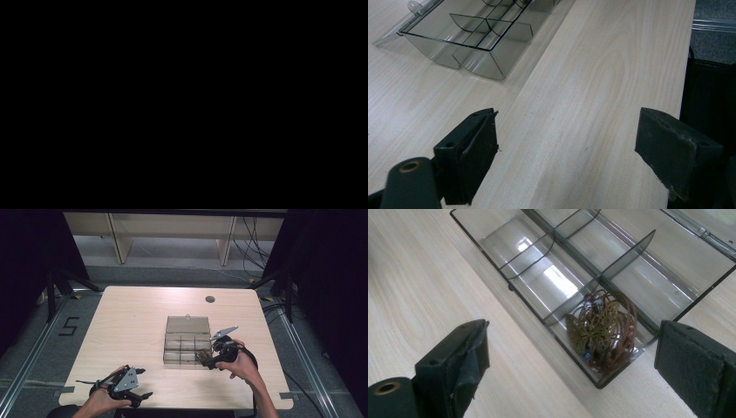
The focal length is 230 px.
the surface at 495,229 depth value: 24 cm.
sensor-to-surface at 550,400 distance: 17 cm.
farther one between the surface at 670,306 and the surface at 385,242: The surface at 385,242.
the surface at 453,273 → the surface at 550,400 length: 15 cm.
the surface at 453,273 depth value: 22 cm.
